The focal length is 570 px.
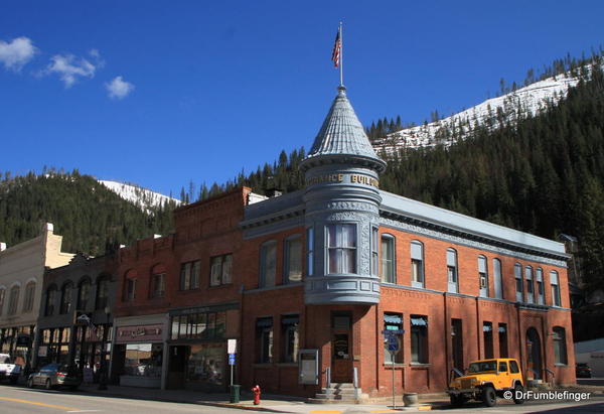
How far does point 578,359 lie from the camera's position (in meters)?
67.6

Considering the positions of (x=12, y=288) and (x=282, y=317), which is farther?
(x=12, y=288)

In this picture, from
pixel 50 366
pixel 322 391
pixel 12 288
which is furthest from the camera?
pixel 12 288

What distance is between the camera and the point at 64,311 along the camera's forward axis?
47.5 m

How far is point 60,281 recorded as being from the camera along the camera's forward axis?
1908 inches

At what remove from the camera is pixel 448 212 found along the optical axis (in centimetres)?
3209

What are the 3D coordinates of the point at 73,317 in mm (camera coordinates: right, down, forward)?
(-17910, 8698, 44656)

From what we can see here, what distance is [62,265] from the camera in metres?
51.7

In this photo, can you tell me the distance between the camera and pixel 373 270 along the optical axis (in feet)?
87.3

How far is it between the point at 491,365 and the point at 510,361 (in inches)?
53.7

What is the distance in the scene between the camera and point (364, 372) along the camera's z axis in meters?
25.2

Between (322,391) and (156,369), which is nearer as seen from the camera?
(322,391)

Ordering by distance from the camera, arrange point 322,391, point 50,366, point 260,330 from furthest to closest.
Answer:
1. point 50,366
2. point 260,330
3. point 322,391

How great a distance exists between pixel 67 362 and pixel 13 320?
1259 cm

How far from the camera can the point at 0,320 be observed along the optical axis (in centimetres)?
5594

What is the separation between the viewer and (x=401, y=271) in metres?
28.6

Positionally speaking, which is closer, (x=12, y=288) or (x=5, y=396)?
(x=5, y=396)

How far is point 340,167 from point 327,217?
2.42m

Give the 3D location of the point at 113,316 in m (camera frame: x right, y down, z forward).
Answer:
(-13.72, 7.97, 41.31)

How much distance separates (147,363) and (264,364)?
11912mm

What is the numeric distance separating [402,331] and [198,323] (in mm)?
13100

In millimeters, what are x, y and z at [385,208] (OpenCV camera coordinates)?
(4120, 50, 28203)

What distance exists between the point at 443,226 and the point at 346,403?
11.7 meters
